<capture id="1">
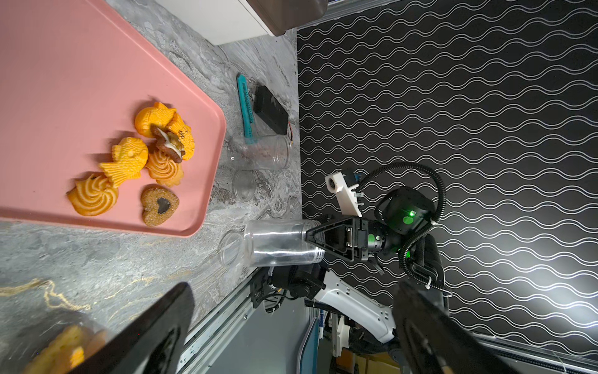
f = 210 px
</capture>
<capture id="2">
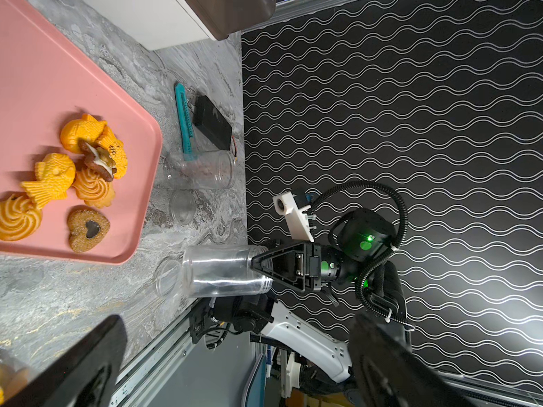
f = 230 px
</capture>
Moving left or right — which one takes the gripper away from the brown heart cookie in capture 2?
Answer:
right
